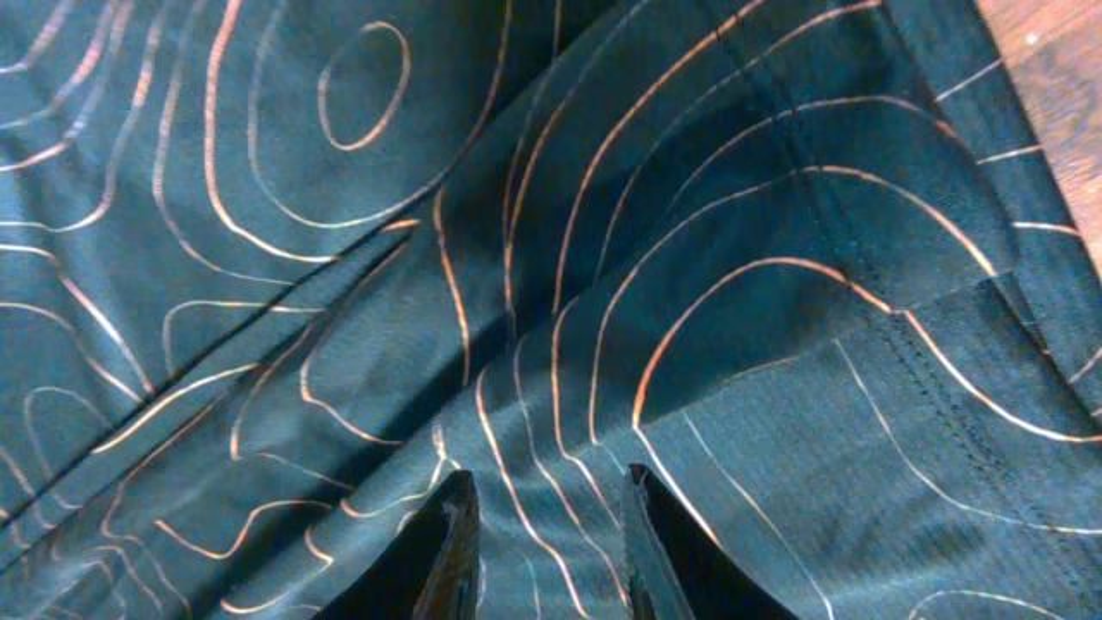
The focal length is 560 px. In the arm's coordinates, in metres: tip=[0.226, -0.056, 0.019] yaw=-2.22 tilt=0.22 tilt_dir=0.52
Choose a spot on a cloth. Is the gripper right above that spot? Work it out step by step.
Cloth: pixel (538, 243)
Spot straight below the gripper: (568, 437)
Offset right in the picture ≈ -0.008 m
Offset up in the picture ≈ 0.039 m
Picture right, in the arm's axes = (cos(yaw), sin(yaw)) = (cos(-2.22), sin(-2.22)) = (-0.605, -0.797)
Picture up, in the arm's axes = (-sin(yaw), cos(yaw)) = (0.797, -0.605)
Move = offset right × picture right + offset up × picture up = -0.008 × (-0.605, -0.797) + 0.039 × (0.797, -0.605) = (0.036, -0.017) m
Target = tip + move = (0.226, -0.056) + (0.036, -0.017) = (0.262, -0.073) m
Length of the move = √(0.036² + (-0.017)²) = 0.040 m
Lined up (within 0.02 m)? 0.040 ≥ 0.02, so no
